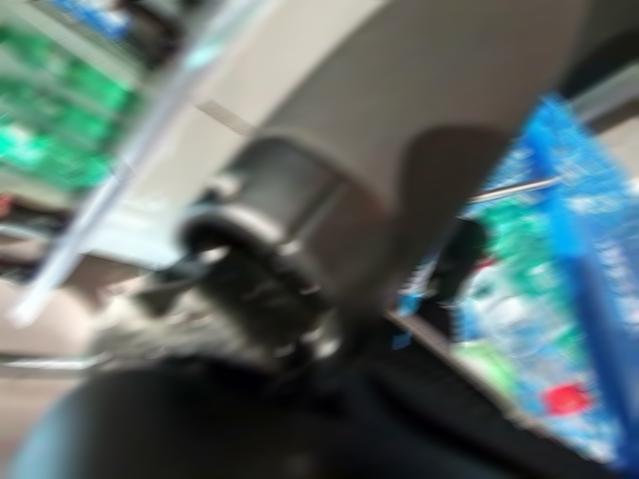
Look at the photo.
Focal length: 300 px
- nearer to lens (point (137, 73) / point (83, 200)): point (83, 200)
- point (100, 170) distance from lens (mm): 481
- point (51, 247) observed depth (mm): 561
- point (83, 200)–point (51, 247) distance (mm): 154
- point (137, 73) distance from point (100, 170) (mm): 221
